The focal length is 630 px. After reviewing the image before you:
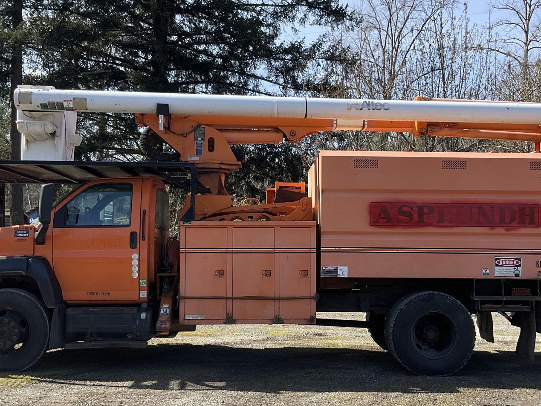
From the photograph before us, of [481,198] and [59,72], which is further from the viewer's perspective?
[59,72]

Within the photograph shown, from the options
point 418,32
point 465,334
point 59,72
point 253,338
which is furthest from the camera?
point 418,32

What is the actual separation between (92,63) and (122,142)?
2196 millimetres

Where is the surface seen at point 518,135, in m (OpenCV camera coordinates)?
(3.40, -0.92, 8.51)

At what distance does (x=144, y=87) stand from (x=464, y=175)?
1088 cm

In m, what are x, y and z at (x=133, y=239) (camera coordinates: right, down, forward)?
(-1.68, 0.45, 7.84)

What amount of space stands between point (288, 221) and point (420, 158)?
5.79ft

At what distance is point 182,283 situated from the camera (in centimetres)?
765

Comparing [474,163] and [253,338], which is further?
[253,338]

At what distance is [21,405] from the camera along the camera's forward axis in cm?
624

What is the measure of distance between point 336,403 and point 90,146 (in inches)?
495

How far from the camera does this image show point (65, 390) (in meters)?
6.87

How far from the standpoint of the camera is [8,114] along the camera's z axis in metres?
19.4

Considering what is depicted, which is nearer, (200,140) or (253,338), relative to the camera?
(200,140)

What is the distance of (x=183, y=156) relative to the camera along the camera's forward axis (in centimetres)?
824

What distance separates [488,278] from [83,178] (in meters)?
5.52

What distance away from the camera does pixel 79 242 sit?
25.8 feet

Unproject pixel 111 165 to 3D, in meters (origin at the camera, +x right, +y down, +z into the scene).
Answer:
(-1.90, -0.45, 7.66)

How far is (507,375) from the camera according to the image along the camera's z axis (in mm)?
7631

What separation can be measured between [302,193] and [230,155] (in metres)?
1.24

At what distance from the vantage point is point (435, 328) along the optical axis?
25.1 ft

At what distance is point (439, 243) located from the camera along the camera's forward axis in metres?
7.50

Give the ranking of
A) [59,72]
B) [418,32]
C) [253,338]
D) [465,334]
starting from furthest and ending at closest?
[418,32]
[59,72]
[253,338]
[465,334]
